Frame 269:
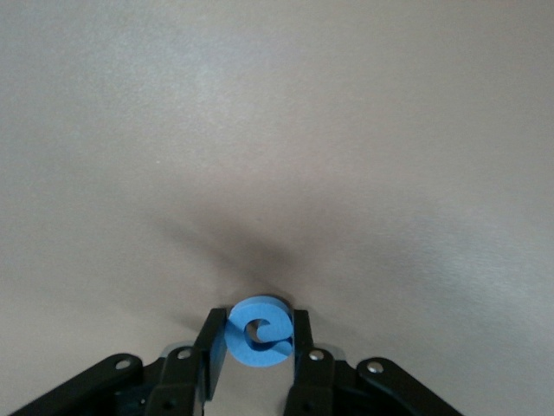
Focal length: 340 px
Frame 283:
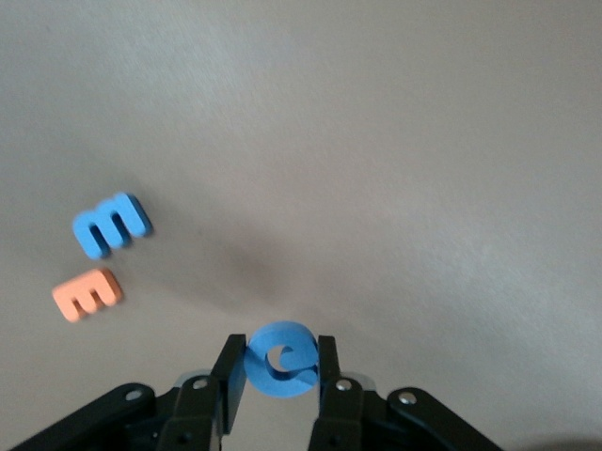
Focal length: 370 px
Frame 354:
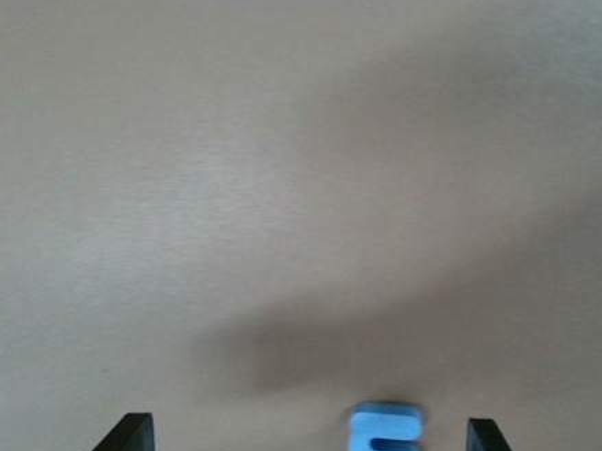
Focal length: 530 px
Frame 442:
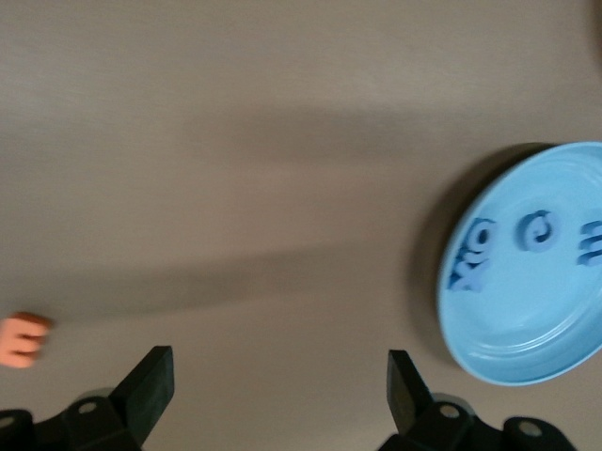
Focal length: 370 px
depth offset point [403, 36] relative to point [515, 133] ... -3.7 cm
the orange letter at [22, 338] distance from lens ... 21.3 cm
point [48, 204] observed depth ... 20.3 cm
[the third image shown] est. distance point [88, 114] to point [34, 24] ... 3.4 cm
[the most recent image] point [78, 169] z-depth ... 20.2 cm
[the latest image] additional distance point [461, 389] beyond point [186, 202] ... 10.2 cm
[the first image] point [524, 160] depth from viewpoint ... 15.4 cm
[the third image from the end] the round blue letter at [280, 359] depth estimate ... 14.7 cm
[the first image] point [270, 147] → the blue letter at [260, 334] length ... 8.4 cm
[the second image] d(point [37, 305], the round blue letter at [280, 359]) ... 15.6 cm
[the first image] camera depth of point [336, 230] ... 15.8 cm
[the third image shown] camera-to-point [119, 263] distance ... 19.2 cm
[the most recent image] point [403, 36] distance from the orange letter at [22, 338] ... 29.1 cm
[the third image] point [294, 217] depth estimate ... 18.1 cm
